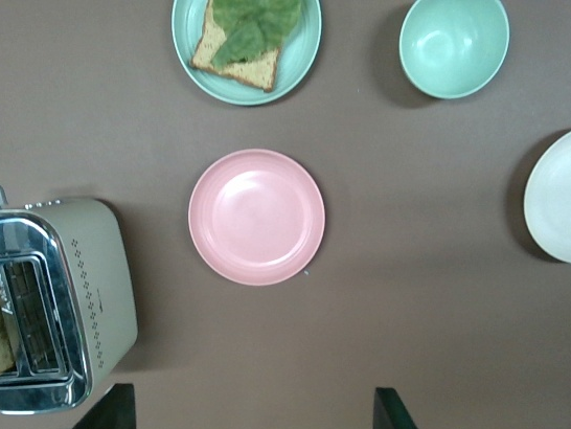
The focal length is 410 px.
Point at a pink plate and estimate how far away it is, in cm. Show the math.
Position in the image: (257, 219)
Edge pixels: (189, 217), (324, 217)
Size in the image = 324 - 189 = 135 px
True size ~ 20.0 cm
Distance from the camera = focal length * true size / size in the image = 410 * 20.0 / 135 = 60.7 cm
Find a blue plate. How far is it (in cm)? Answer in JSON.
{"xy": [301, 46], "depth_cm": 54.5}
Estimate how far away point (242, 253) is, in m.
0.622
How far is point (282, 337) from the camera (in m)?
0.650
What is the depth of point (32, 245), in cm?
45.0
